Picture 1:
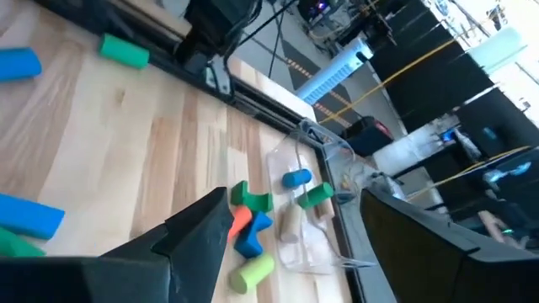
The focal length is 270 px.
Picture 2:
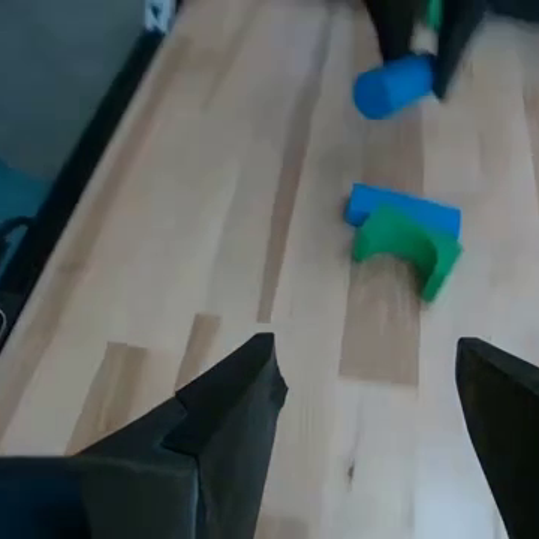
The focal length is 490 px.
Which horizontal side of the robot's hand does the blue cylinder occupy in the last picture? Right
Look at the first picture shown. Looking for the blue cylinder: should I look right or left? Left
